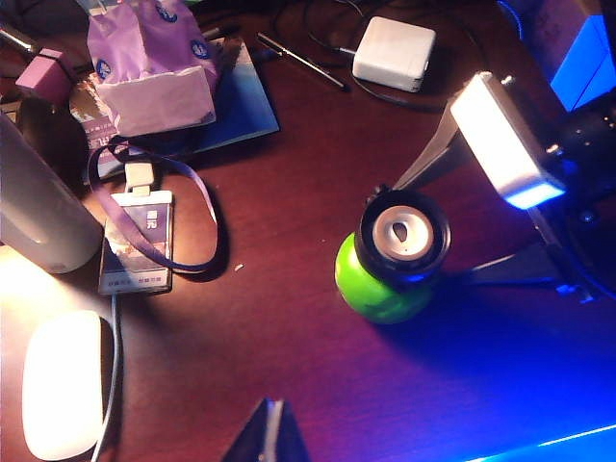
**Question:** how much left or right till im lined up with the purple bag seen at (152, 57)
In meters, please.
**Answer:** Roughly 0.143 m left.

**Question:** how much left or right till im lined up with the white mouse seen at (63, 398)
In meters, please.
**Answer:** Roughly 0.186 m left.

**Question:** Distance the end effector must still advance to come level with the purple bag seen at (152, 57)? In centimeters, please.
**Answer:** I'd say 36.0 cm.

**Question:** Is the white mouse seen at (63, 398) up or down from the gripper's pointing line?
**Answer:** You'd move down.

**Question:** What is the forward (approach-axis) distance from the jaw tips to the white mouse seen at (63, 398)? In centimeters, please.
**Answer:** Approximately 16.6 cm.

